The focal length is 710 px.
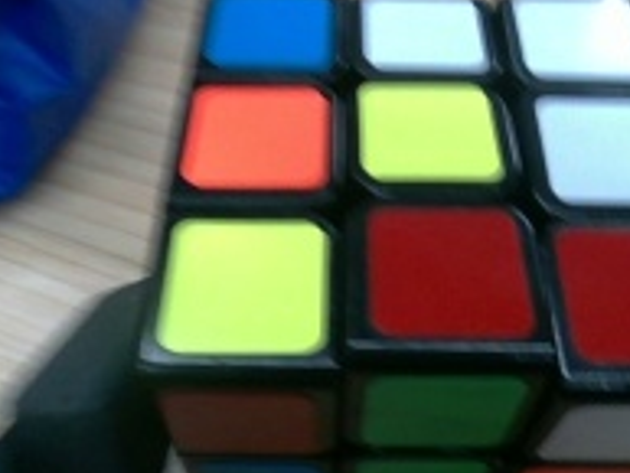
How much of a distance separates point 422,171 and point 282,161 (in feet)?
0.041

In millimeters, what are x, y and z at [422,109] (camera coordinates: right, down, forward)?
(10, -12, 68)

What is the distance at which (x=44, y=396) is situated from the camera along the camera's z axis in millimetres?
66

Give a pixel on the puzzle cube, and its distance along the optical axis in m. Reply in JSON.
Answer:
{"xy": [445, 256], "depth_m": 0.058}

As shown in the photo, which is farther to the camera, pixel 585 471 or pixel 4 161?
pixel 4 161

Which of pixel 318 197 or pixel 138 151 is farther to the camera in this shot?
pixel 138 151

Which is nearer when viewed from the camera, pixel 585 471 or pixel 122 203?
pixel 585 471

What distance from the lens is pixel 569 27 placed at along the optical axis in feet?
0.245

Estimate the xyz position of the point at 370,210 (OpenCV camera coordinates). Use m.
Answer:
(0.005, -0.002, 0.061)

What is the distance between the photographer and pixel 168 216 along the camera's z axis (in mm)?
62

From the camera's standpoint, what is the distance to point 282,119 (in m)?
0.068

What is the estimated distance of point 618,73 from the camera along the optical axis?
0.231 ft

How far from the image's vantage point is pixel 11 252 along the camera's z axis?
139 mm

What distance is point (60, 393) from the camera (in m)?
0.066

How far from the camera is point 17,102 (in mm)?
133

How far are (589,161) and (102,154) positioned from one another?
0.115 m
